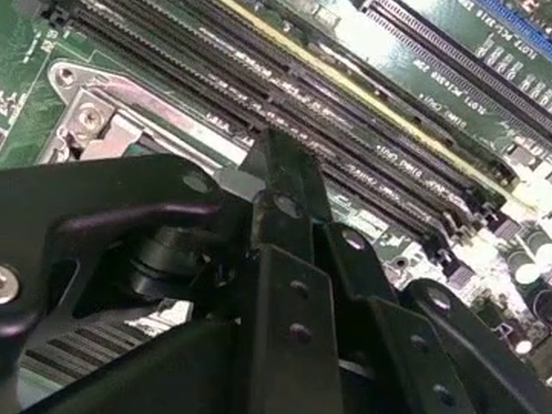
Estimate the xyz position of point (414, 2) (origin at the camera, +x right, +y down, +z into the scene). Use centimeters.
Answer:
(3.9, -5.8, 17.4)

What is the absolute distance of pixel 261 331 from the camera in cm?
8.3

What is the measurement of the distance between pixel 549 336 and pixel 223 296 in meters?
0.17

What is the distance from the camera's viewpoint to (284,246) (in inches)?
4.36

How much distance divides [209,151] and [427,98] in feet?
0.23

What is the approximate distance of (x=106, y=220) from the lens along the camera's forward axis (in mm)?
94

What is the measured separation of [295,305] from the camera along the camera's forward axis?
9.2 cm

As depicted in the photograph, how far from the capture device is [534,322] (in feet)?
0.75

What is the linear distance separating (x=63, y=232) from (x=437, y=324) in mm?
70

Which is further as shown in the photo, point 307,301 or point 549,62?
point 549,62

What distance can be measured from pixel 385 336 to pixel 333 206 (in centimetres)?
11.0

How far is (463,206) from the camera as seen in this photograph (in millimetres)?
201

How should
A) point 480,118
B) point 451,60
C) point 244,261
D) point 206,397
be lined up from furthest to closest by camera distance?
point 480,118, point 451,60, point 244,261, point 206,397

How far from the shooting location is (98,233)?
94mm

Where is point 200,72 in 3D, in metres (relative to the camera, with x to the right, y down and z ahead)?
(-0.023, -0.040, 0.178)

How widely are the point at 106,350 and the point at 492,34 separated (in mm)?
172

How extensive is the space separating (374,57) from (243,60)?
3.9 cm

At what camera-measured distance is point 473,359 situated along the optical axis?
0.364ft

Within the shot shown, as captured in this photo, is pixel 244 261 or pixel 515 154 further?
pixel 515 154

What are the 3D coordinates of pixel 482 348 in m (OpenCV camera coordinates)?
(0.037, 0.026, 0.113)

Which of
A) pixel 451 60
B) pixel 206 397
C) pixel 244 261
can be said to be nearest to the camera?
pixel 206 397

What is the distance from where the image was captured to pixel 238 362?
82mm

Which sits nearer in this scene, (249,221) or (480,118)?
(249,221)
